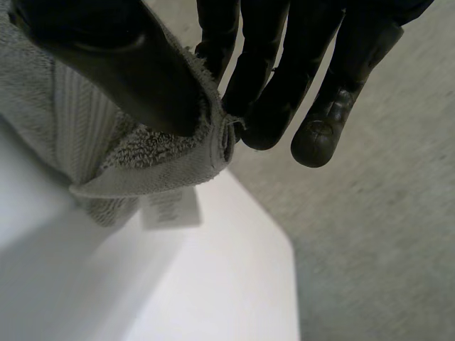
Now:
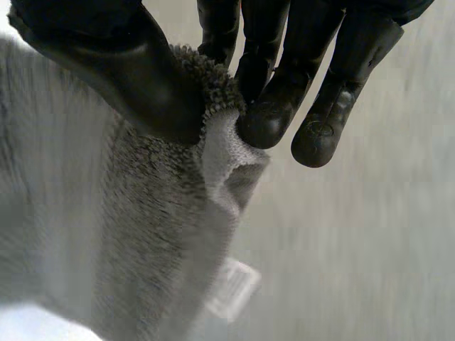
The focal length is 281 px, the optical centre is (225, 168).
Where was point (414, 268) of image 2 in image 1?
out of view
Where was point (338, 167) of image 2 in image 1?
[436, 131]
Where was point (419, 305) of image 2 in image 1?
out of view
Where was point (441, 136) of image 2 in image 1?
out of view
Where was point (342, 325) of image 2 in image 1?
out of view
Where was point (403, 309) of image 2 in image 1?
out of view
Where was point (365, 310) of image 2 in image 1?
out of view
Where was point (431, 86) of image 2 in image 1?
out of view
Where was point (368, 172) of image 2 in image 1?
out of view
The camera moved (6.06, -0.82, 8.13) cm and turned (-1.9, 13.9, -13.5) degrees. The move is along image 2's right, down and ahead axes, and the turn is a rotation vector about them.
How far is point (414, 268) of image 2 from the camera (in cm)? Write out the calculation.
In image 1: out of view, so can't triangulate
Depth ≈ 65.6 cm
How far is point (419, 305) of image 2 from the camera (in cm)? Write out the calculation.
In image 1: out of view, so can't triangulate
Depth ≈ 68.9 cm
